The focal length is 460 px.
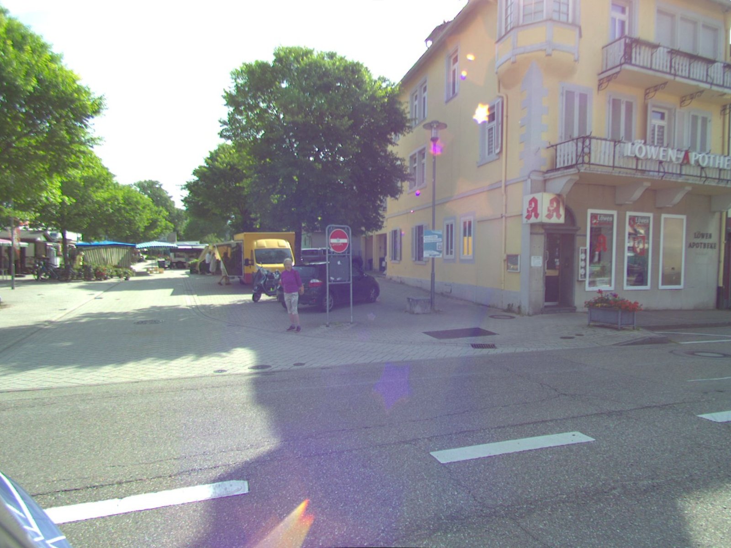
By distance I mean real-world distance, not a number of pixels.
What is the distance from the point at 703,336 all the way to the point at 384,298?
36.2 feet

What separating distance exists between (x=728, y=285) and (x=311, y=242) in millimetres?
27732

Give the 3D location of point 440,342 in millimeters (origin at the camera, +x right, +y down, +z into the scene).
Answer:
(1694, 1499, 10234)

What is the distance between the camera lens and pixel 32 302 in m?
18.9

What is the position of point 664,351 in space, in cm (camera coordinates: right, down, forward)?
(602, 152, 896)

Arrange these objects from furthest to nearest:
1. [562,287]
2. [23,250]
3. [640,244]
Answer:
[23,250], [562,287], [640,244]

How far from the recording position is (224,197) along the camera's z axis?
30.6m

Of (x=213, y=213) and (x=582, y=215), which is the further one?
(x=213, y=213)

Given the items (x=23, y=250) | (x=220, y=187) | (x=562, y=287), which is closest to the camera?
(x=562, y=287)

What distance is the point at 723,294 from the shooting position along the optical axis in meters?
16.2

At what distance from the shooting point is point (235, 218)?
36.3 meters

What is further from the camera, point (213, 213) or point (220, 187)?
point (213, 213)

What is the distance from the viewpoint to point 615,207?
47.0 feet

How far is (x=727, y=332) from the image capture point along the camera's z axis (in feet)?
40.5

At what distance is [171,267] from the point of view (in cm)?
4641

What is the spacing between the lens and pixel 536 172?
1318 centimetres

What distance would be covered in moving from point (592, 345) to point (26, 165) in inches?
643

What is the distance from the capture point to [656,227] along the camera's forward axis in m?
15.0

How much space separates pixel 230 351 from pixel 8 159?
10.2 meters

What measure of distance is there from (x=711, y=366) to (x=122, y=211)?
3220cm

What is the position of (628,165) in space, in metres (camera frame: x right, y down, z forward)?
(7.45, -2.99, 12.63)

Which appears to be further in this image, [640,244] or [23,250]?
[23,250]

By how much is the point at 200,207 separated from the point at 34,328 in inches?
859
